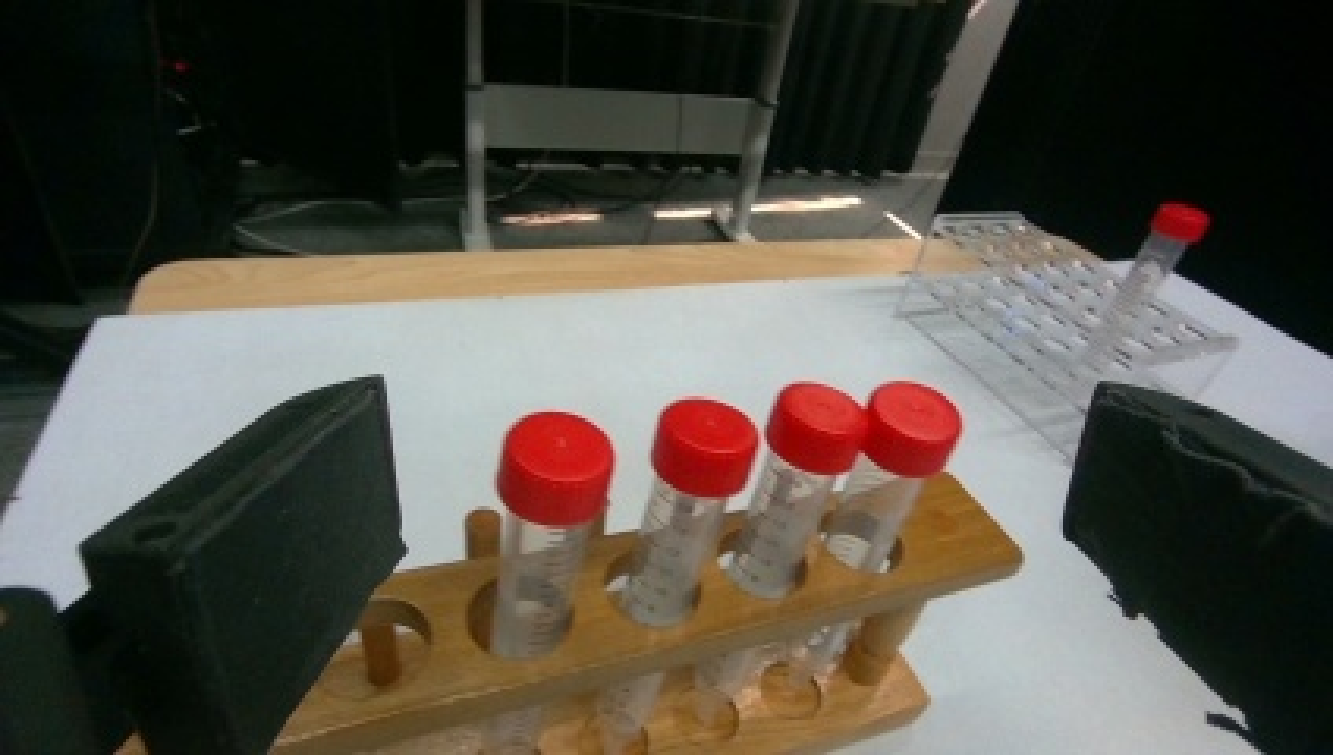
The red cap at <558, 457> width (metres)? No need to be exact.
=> 0.02
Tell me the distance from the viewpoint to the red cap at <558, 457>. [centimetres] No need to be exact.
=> 12
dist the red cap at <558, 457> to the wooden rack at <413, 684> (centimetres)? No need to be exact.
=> 6
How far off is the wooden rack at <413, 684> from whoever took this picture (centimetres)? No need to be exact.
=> 13
